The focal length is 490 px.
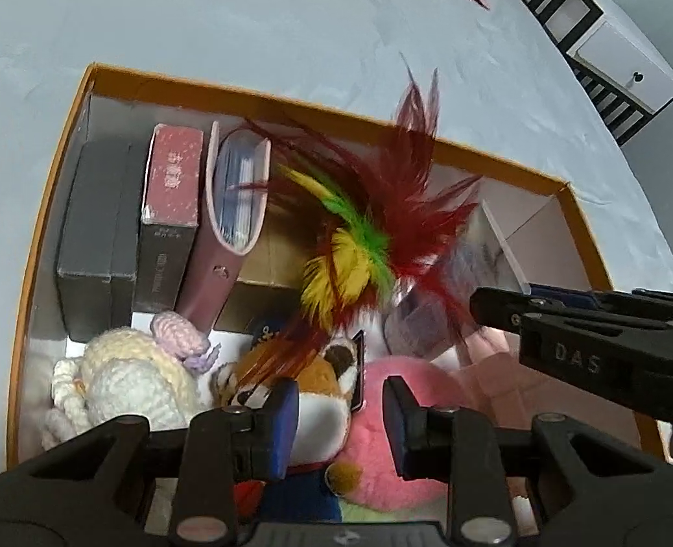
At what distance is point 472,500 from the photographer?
67 millimetres

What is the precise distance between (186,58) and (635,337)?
1.265ft

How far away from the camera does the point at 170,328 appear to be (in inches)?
7.72

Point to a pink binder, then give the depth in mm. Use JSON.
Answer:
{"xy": [230, 228], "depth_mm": 188}

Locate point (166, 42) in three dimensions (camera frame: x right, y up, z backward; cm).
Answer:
(-14.9, 20.2, -37.1)

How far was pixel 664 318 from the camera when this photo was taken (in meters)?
0.178

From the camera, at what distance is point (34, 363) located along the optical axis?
0.133 metres

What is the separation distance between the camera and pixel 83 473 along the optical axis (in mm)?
80

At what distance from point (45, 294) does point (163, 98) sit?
0.330 feet

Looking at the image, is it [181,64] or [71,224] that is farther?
[181,64]

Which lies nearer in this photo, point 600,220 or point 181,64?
point 181,64

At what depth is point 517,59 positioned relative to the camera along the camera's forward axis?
715mm

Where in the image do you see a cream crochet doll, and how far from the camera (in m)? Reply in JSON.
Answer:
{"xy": [128, 378], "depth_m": 0.156}

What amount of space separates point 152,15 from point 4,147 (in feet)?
0.667

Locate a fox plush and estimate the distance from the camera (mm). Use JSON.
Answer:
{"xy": [323, 397], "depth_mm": 204}

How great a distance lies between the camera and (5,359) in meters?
0.206

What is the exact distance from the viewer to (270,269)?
226mm

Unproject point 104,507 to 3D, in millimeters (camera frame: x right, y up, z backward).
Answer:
(-35, -35, -61)

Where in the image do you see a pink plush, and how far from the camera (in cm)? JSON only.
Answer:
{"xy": [373, 443], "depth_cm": 20.7}

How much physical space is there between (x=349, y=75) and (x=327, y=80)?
0.033 m

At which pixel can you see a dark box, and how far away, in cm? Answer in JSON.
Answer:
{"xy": [96, 228], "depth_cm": 18.5}

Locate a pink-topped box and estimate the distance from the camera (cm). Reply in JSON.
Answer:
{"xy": [167, 216], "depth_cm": 18.8}

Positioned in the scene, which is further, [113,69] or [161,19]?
[161,19]
